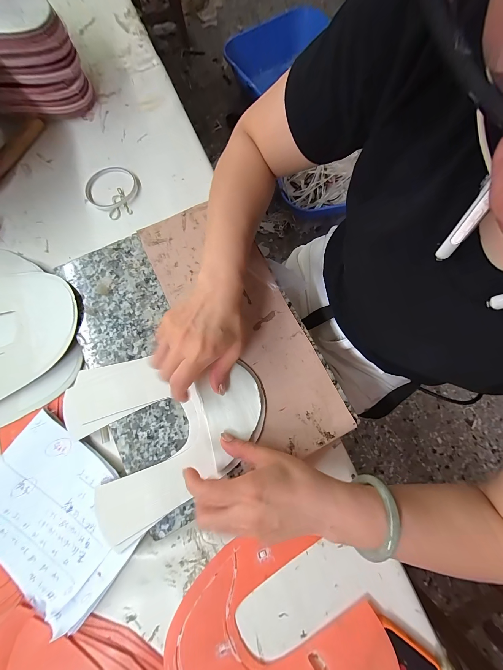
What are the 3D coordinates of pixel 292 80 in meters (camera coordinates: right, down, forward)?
(0.039, -0.243, 0.228)

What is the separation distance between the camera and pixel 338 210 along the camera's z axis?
108.3 centimetres

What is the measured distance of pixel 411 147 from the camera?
0.618 ft

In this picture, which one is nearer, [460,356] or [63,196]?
[460,356]

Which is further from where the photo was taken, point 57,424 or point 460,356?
point 57,424

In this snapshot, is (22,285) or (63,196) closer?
(22,285)

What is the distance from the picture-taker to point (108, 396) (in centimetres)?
29.9

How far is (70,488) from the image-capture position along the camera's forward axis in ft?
0.962

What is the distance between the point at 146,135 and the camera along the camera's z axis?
422 millimetres

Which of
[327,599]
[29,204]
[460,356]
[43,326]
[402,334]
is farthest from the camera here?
[29,204]

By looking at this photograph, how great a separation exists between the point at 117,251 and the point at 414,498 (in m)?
0.470

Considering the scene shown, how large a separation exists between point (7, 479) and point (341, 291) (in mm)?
488

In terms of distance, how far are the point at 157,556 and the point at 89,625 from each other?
9.6 centimetres

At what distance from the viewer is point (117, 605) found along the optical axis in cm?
27.6

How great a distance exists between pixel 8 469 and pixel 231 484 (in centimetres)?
29.4

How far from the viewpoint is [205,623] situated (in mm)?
272

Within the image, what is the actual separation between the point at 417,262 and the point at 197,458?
12.35 inches

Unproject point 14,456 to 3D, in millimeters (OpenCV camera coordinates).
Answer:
(-294, 151, 297)

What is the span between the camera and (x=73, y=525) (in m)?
0.284

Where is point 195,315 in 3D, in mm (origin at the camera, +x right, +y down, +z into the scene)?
(-58, -21, 247)

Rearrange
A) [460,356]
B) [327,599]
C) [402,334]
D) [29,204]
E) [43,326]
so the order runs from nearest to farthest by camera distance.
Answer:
1. [460,356]
2. [402,334]
3. [327,599]
4. [43,326]
5. [29,204]

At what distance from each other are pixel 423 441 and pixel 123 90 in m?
1.410

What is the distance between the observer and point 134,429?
0.294 metres
